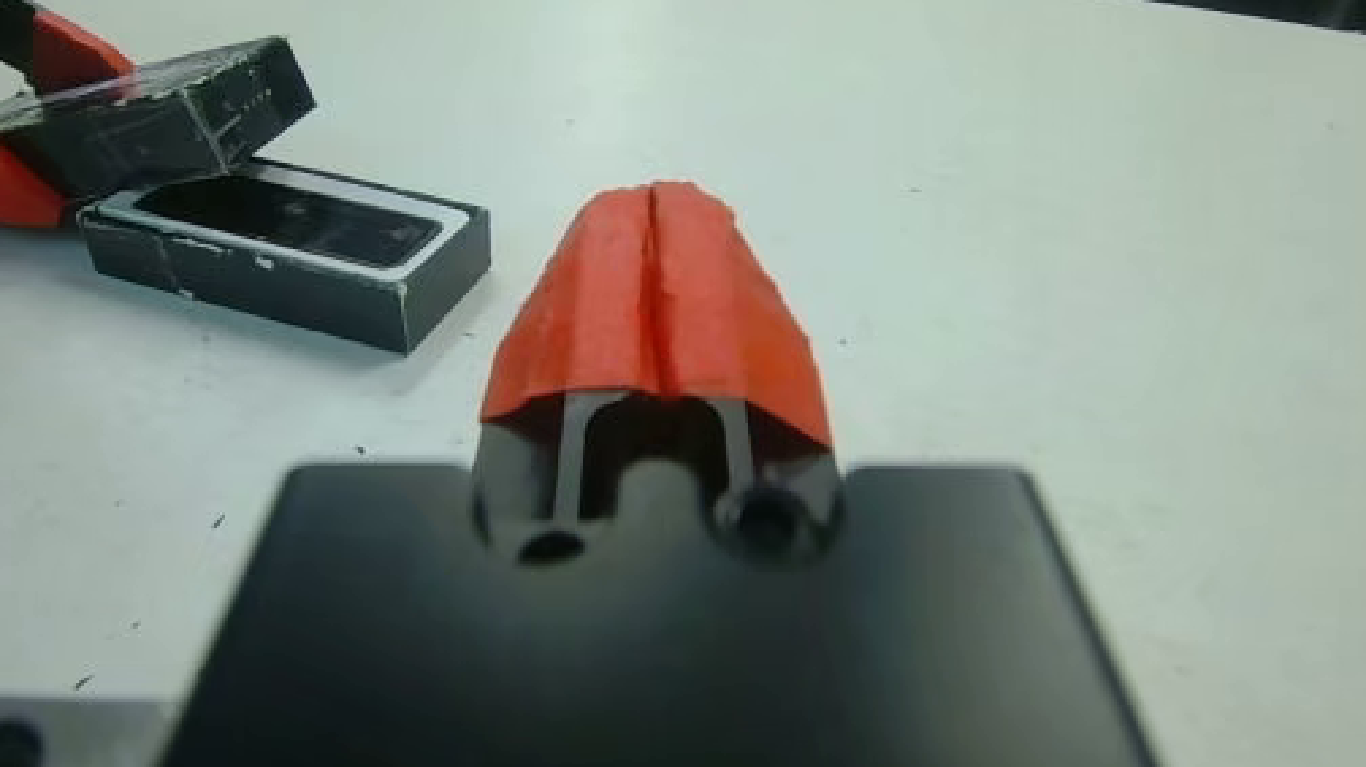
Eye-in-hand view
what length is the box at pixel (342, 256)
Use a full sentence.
Based on the photo, the length of the box at pixel (342, 256) is estimated at 0.106 m.

